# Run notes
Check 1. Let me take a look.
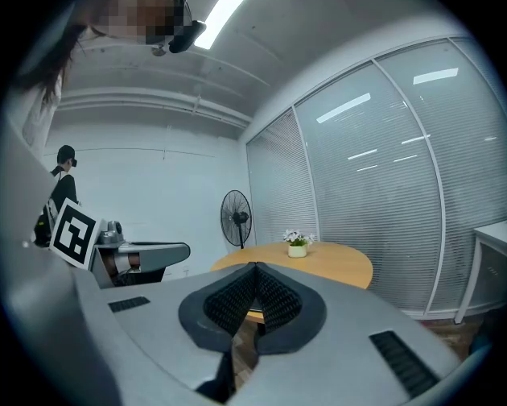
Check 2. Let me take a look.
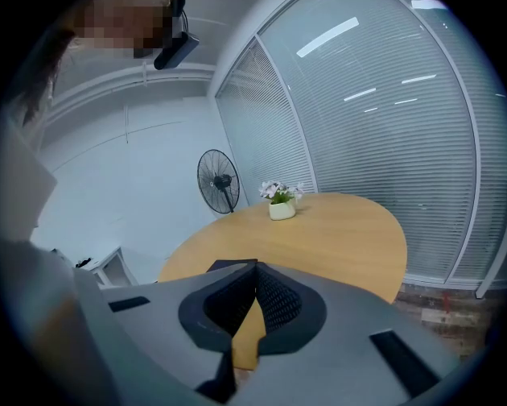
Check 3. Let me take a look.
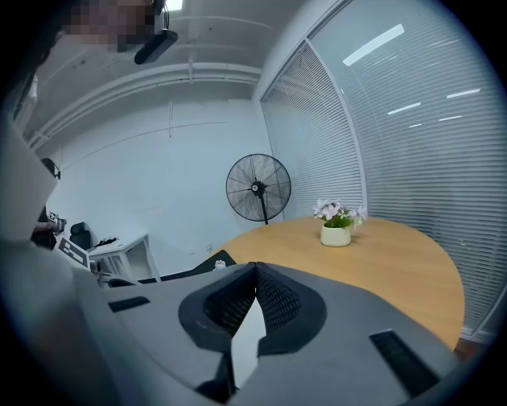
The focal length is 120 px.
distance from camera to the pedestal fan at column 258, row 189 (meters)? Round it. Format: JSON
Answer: {"value_m": 1.4}
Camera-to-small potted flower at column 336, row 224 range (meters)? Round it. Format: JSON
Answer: {"value_m": 0.4}
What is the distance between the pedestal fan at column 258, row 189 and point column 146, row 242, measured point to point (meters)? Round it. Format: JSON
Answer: {"value_m": 1.6}
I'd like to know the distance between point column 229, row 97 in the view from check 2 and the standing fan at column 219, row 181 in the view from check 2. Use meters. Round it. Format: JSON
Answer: {"value_m": 1.1}
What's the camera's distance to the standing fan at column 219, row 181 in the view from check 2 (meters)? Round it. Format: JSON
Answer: {"value_m": 1.4}
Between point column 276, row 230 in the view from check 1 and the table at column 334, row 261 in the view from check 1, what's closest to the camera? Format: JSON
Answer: {"value": "table at column 334, row 261 in the view from check 1"}
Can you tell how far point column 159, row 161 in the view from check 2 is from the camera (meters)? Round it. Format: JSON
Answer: {"value_m": 1.3}
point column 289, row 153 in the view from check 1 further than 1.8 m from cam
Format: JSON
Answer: {"value": false}
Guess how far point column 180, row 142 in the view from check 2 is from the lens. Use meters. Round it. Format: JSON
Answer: {"value_m": 1.5}
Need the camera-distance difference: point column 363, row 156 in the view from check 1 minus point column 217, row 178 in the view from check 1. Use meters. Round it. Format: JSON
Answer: {"value_m": -1.2}
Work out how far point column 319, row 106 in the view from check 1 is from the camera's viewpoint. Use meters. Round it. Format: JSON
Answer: {"value_m": 1.0}
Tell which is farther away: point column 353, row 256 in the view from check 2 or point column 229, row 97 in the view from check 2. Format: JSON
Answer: {"value": "point column 229, row 97 in the view from check 2"}
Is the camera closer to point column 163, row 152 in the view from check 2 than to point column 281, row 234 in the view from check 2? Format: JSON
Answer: {"value": false}
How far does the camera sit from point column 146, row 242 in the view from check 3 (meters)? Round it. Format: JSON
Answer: {"value_m": 1.3}
